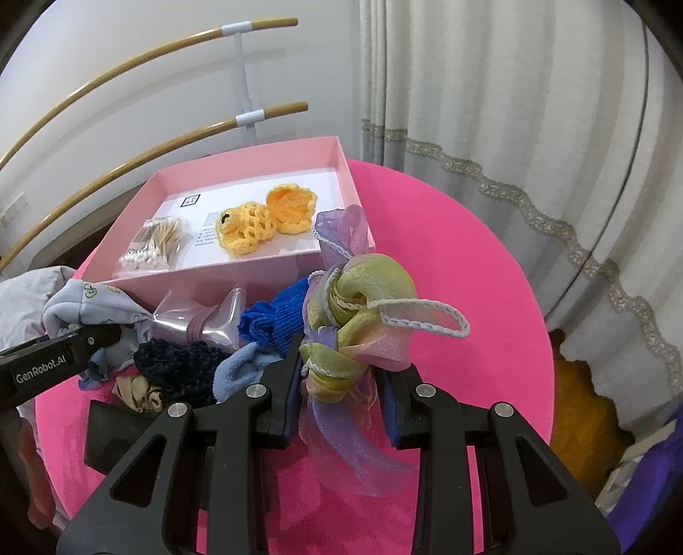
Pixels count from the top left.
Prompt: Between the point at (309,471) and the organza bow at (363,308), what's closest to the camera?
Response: the organza bow at (363,308)

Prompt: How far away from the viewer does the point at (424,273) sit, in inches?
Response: 8.5 in

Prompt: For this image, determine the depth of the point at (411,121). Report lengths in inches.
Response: 43.2 in

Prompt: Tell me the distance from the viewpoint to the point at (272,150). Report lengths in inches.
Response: 13.2 in

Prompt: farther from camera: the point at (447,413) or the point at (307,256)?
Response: the point at (307,256)

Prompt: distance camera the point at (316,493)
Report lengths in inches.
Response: 4.3 in

